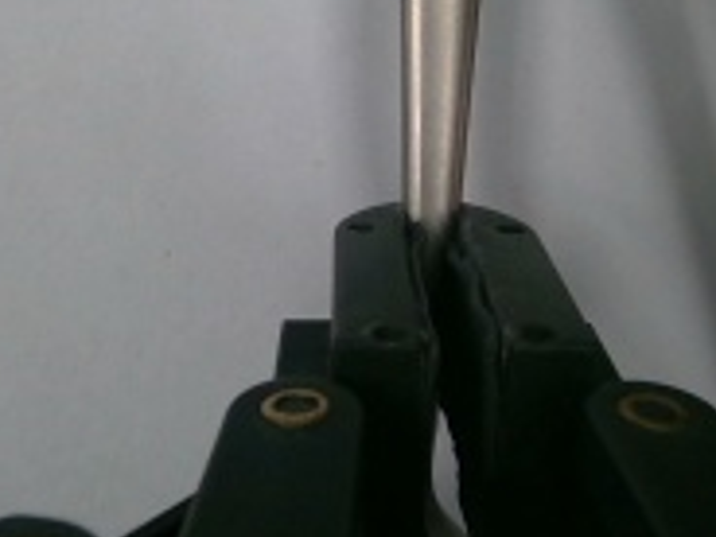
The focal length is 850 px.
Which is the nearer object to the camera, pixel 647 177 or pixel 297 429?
pixel 297 429

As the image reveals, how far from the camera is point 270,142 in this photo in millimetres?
119

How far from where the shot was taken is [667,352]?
126mm

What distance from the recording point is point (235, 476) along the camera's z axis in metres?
0.06

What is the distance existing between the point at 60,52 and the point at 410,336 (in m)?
0.07

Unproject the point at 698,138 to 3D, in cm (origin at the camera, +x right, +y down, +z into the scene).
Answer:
(4.8, -1.9, 12.0)

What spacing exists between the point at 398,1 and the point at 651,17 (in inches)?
1.39

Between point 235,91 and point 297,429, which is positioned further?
point 235,91

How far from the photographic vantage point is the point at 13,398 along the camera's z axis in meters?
0.13

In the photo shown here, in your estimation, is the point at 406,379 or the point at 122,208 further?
the point at 122,208

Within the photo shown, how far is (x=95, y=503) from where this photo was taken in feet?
0.42

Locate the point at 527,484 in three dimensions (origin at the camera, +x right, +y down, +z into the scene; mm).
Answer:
(15, 19, 77)

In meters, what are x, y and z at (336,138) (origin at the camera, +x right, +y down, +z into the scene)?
(-0.003, -0.019, 0.119)

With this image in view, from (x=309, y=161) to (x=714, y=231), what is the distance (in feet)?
0.19

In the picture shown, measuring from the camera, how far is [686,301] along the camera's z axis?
12.5cm

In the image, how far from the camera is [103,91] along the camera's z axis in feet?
0.38

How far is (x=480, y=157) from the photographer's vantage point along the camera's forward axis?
0.12 metres

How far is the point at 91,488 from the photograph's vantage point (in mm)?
129

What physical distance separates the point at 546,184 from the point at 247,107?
0.04 m

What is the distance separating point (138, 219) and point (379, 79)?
0.131 ft

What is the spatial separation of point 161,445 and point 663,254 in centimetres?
7.9
